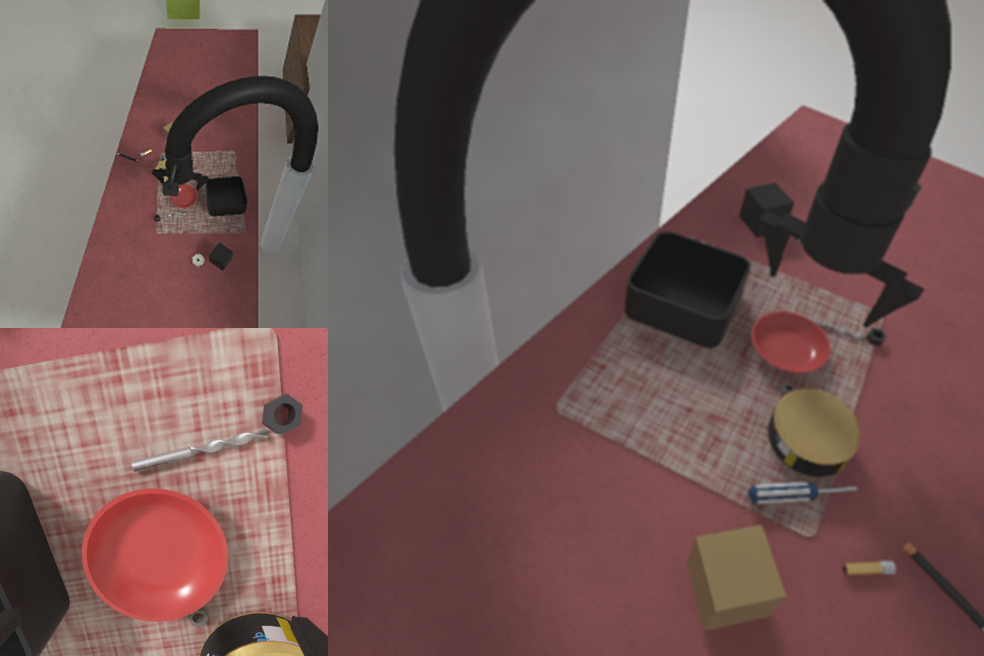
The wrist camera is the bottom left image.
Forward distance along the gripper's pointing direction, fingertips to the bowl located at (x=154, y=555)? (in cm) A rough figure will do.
Roughly 8 cm ahead of the tips.
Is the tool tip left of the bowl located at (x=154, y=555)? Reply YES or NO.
NO
